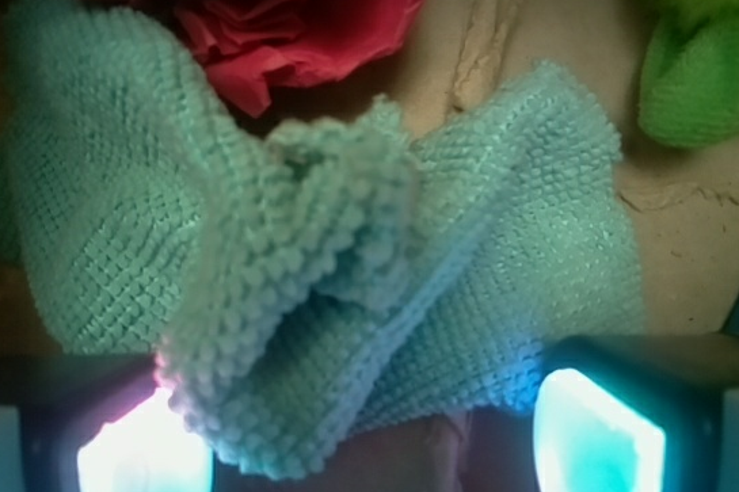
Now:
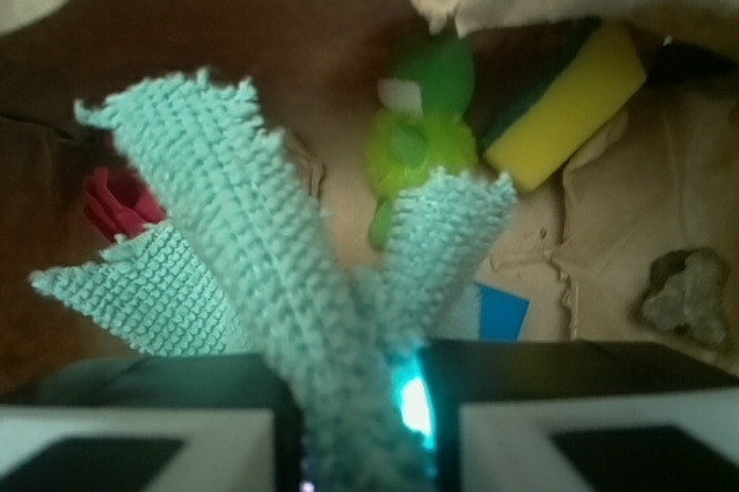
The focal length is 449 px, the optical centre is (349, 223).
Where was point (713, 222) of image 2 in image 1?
out of view
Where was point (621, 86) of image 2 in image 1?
out of view
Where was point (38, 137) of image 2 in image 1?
out of view
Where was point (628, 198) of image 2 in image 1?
out of view
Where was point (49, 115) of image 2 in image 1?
out of view
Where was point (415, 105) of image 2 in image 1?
out of view
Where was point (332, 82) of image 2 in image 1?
out of view
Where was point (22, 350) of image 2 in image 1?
out of view
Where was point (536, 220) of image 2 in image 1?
out of view
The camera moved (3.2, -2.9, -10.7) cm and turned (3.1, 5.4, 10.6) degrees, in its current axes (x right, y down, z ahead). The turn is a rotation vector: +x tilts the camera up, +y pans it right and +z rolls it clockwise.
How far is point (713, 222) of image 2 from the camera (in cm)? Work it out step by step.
Same point in image 1: out of view, so can't triangulate
Depth ≈ 16.5 cm
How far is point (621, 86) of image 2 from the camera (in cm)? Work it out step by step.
Same point in image 1: out of view, so can't triangulate
Depth ≈ 14.8 cm
